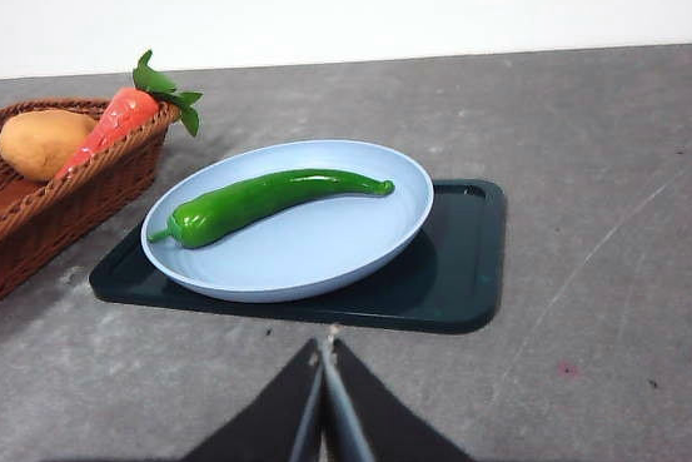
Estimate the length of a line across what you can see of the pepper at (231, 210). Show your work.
Physical size ≈ 14.8 cm
Edges: (161, 230), (360, 175)
Size in the image = √((360 - 161)² + (230 - 175)²) = 206 px
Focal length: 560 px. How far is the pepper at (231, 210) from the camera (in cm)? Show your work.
Distance from the camera = focal length · physical size / size in the image = 560 · 14.8 / 206 = 40.2 cm
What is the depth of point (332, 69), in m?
0.72
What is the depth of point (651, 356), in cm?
27.2
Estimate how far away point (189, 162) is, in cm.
53.9
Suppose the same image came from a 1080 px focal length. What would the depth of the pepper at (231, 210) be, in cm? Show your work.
Distance from the camera = focal length · physical size / size in the image = 1080 · 14.8 / 206 = 77.6 cm
